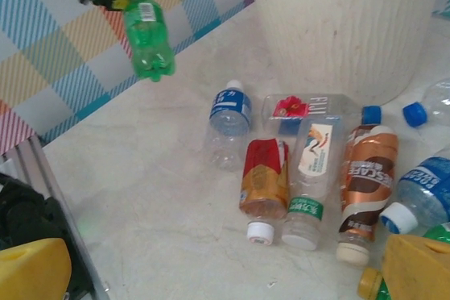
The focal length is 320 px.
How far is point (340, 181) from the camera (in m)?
0.376
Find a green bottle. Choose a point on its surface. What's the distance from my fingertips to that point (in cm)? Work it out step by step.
Where the fingertips would meet: at (225, 254), depth ≈ 9.3 cm
Green bottle: at (144, 20), depth ≈ 44.3 cm
Forward = object depth − fingertip depth = 44.3 − 9.3 = 35.0 cm
Right of the fingertips ≈ -10.8 cm
Down from the fingertips ≈ -19.5 cm
Total distance = √(forward² + right² + down²) = √(35.0² + (-10.8)² + (-19.5)²) = 41.5 cm
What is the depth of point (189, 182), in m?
0.483
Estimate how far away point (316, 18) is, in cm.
36.7
